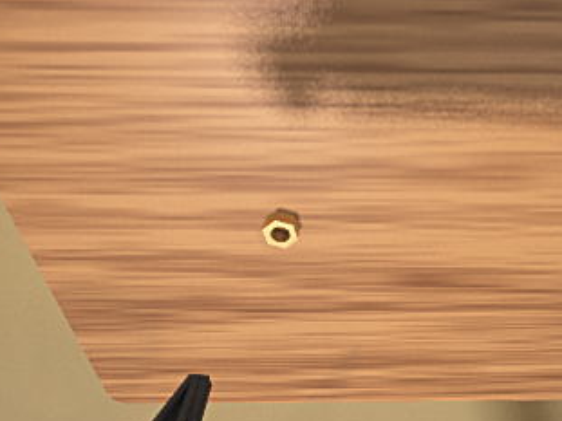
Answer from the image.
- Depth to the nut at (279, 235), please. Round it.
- 21 centimeters from the camera.
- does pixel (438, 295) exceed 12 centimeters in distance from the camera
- yes
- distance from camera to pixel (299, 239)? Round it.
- That's 21 centimeters.
